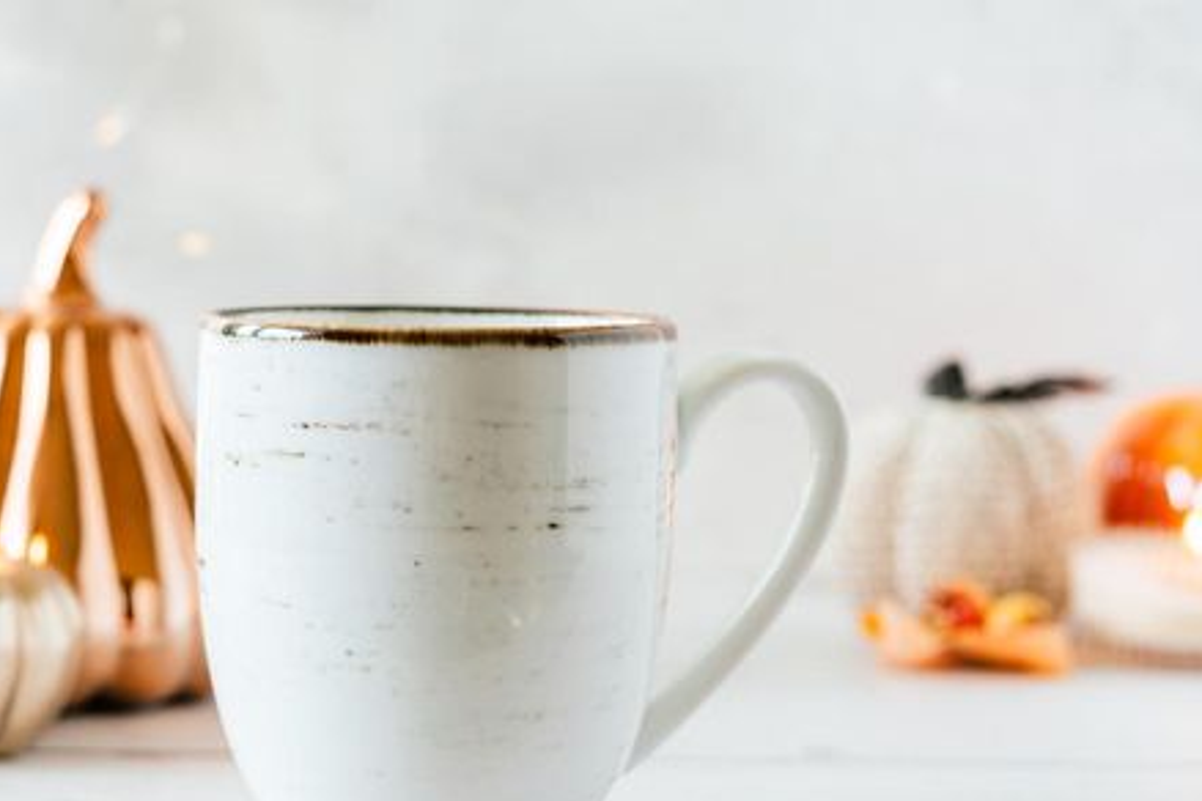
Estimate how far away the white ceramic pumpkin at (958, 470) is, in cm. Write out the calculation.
Edges: (843, 509), (1092, 509)
Real size ≈ 11.5 cm
Apparent size = 1092 − 843 = 249 px
Focal length ≈ 2050 px
Distance = focal length × real size / apparent size = 2050 × 11.5 / 249 = 94.7 cm
